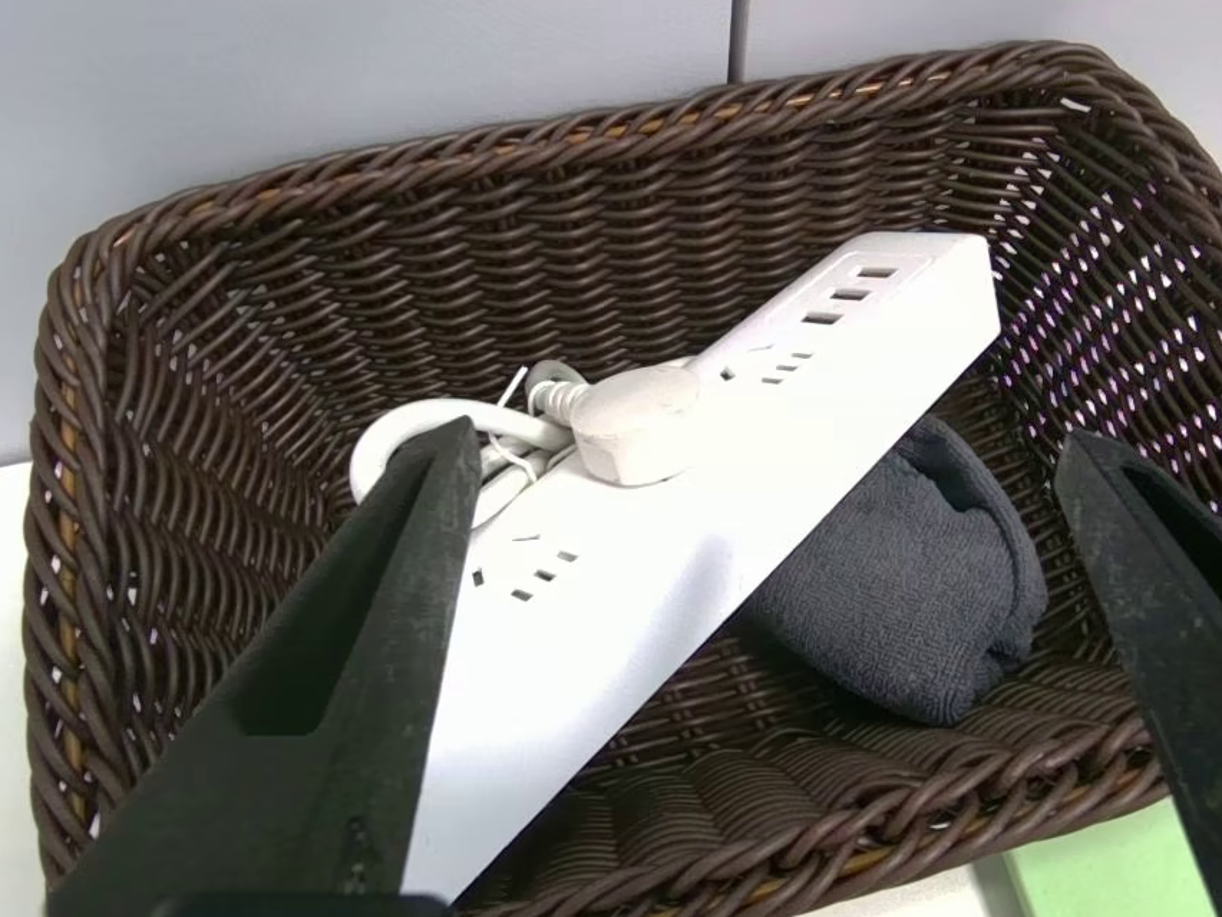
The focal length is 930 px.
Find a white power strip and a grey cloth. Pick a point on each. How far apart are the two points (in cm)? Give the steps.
White power strip: at (610, 567), depth ≈ 18.8 cm
Grey cloth: at (902, 600), depth ≈ 23.9 cm
Difference in the image plane ≈ 7.2 cm
Depth difference = 23.9 - 18.8 = 5.1 cm
Total distance = sqrt(difference in the image plane^2 + depth difference^2) = sqrt(7.2^2 + 5.1^2) = 8.8 cm
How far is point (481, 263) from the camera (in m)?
0.269
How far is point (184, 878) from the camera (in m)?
0.063
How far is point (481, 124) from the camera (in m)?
0.250
